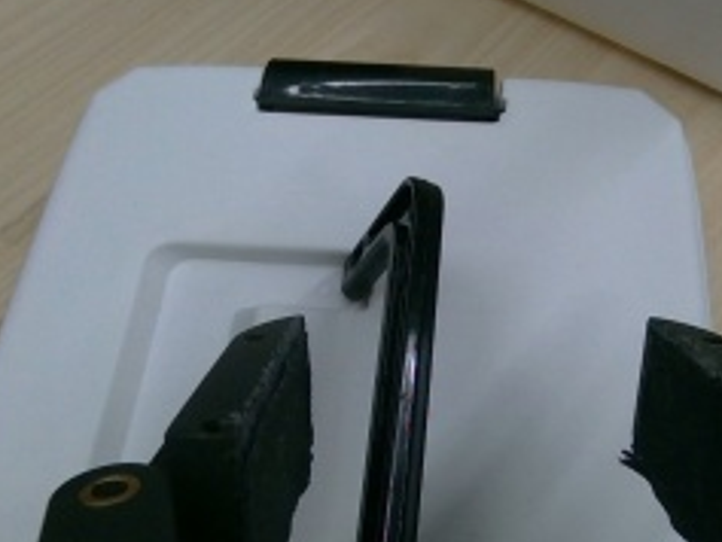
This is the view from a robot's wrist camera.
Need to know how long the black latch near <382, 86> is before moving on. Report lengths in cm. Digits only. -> 6.9
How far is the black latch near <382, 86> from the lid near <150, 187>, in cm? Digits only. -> 7.0
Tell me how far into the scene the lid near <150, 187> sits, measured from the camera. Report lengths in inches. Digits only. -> 7.1
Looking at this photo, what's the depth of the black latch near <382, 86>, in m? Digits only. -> 0.186
